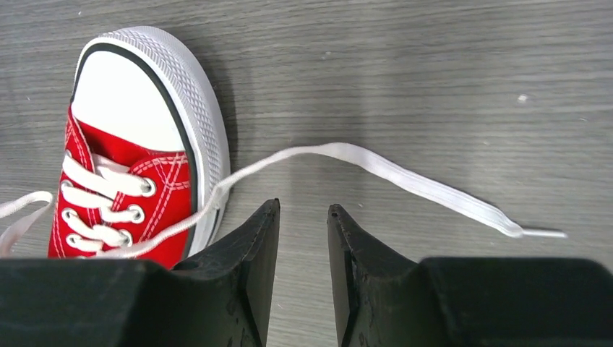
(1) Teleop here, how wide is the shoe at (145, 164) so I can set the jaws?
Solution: Somewhere near 8.3 cm.
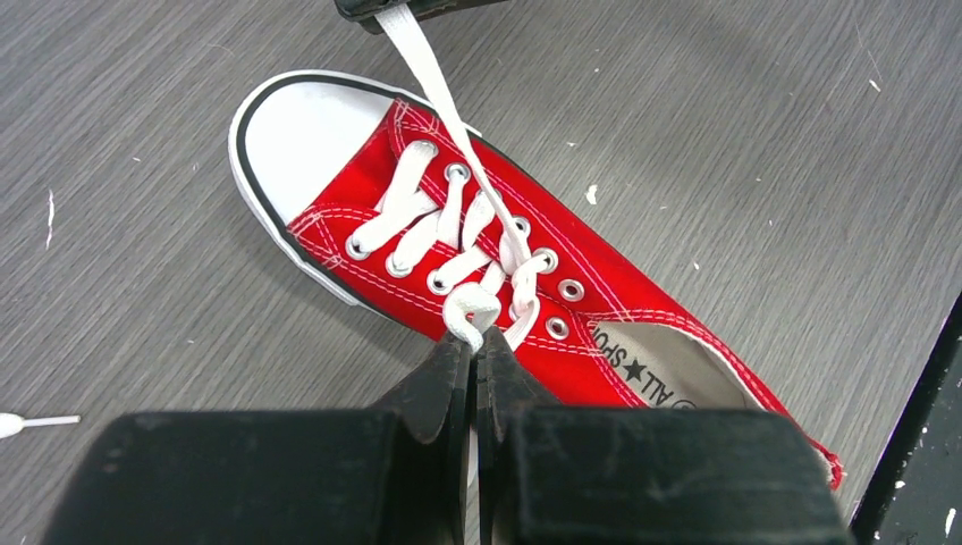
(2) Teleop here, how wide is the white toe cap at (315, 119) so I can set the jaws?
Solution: Somewhere near 5.1 cm.
